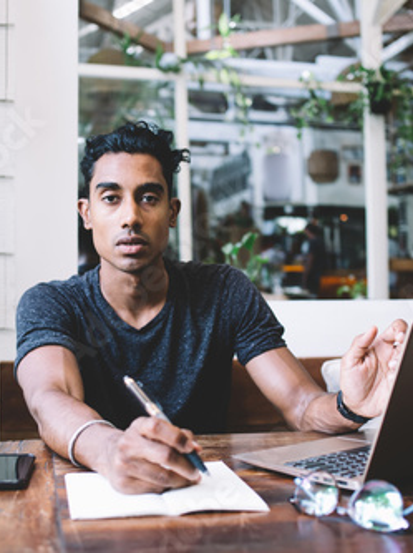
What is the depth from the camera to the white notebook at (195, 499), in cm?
78.8
